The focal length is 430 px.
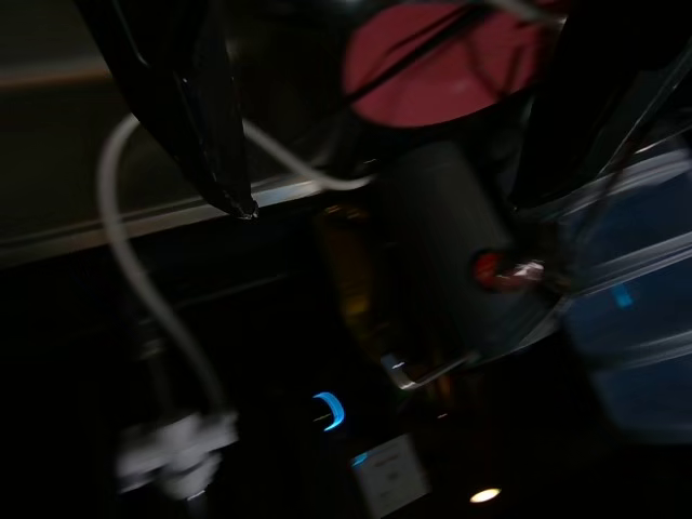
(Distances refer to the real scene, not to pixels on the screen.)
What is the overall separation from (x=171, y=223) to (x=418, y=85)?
0.305m

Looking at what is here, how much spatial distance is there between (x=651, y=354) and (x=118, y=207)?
2.065 ft

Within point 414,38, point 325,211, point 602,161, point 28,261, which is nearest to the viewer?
point 602,161

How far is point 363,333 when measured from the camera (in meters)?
0.540

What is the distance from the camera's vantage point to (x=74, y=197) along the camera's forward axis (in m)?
0.451

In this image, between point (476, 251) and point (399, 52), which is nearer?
point (399, 52)

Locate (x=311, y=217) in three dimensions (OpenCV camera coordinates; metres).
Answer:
(-0.042, -0.065, 0.563)

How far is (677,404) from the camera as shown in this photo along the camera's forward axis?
1.558ft

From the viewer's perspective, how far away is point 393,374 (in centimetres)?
52.3

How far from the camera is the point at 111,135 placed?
0.458 metres

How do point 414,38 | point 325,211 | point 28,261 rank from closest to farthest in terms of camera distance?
point 414,38, point 28,261, point 325,211

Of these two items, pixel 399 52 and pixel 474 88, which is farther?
pixel 474 88

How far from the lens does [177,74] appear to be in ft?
0.199

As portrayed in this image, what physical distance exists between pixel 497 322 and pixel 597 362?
22.0 cm

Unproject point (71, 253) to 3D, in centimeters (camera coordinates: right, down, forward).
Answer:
(-29.1, -1.4, 45.1)

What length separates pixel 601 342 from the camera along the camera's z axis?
0.540 m

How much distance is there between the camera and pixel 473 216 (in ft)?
1.479

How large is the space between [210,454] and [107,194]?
294mm

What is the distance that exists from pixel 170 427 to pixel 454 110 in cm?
36.3

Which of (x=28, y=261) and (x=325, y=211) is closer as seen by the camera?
(x=28, y=261)

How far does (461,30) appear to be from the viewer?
0.299 meters

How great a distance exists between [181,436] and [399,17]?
0.332 m

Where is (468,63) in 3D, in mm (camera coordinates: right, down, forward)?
(102, -165, 341)
